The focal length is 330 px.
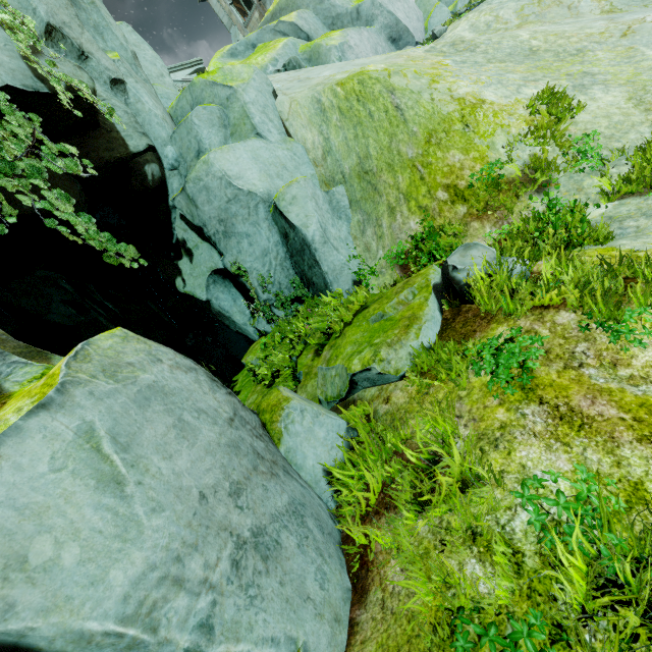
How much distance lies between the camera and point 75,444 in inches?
59.3

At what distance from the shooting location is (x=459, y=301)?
426cm

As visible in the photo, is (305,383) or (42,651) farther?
(305,383)

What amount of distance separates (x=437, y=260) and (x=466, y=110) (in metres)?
3.22

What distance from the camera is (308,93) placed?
8164 mm

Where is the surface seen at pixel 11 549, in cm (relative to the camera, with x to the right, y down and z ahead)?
(-117, 83, 121)

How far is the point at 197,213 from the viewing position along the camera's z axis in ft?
25.9

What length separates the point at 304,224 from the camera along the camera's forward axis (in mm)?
7227

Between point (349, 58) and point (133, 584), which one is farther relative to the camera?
point (349, 58)

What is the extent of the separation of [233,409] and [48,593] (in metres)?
1.51

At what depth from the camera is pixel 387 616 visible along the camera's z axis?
6.49 ft

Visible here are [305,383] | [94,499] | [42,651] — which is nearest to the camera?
[42,651]

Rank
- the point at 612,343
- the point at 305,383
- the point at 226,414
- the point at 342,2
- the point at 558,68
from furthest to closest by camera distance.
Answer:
the point at 342,2
the point at 558,68
the point at 305,383
the point at 612,343
the point at 226,414

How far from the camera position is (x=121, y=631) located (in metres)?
1.25

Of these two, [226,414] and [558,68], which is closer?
[226,414]

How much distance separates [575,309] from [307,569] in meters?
3.31

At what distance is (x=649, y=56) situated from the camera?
6734 mm

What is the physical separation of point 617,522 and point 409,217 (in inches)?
246

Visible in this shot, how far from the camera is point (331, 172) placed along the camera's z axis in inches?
320

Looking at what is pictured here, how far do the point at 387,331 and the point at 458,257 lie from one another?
1315 millimetres

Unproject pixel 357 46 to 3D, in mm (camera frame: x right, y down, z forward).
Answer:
(1580, -14221, 16578)

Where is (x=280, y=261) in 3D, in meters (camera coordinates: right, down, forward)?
(-1.14, -1.63, 8.21)

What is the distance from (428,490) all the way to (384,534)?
0.44 meters
